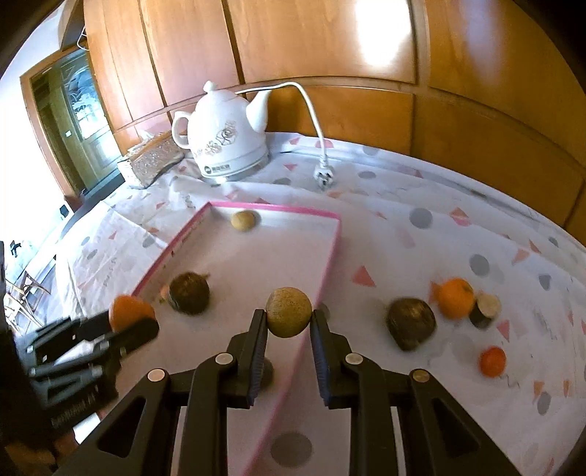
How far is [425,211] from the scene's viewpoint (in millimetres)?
242

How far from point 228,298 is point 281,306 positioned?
0.404 feet

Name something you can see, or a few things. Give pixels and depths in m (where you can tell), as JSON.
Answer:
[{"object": "small orange", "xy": [493, 361]}, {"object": "round tan fruit", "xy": [288, 309], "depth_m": 0.110}, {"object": "dark fruit", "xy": [412, 323], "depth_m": 0.156}]

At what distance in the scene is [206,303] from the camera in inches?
8.20

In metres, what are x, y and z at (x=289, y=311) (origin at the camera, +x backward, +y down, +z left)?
(-0.109, 0.028, -0.001)

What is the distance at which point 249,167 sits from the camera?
397mm

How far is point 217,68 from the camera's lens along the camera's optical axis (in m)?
0.395

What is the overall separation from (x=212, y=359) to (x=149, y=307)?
0.346 feet

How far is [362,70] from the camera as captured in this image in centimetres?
27.1

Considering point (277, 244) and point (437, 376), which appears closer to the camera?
point (437, 376)

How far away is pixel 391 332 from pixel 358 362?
116 millimetres

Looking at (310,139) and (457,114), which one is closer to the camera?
(457,114)

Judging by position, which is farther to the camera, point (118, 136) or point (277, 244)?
point (118, 136)

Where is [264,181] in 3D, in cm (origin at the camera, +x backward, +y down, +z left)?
(-37.0, -12.6, 3.9)

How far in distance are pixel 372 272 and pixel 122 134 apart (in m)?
1.418

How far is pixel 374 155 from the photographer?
1.131 feet

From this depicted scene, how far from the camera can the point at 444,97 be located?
0.229m

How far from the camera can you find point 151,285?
0.742ft
